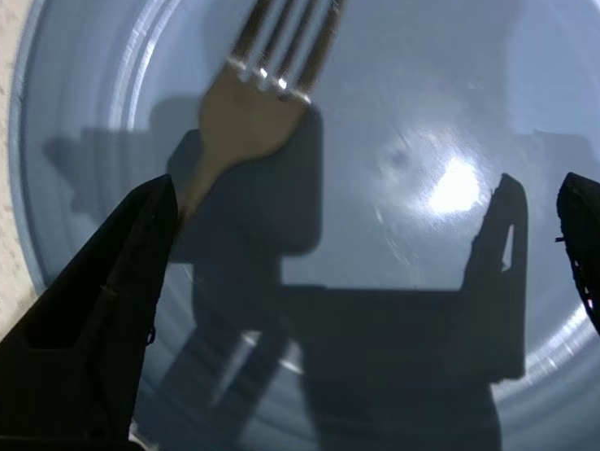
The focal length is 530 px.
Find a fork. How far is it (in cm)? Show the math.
Location: (254, 107)
Edges: (226, 58), (310, 102)
Size in the image = sqrt((310 - 226)^2 + (102 - 58)^2) = 95 px
Physical size: about 2.7 cm
Distance = focal length * physical size / size in the image = 530 * 2.7 / 95 = 15.1 cm
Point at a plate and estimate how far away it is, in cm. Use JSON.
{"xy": [377, 361], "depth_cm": 15.6}
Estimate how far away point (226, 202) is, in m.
0.157
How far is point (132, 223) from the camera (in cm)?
10.1
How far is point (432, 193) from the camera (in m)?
0.153
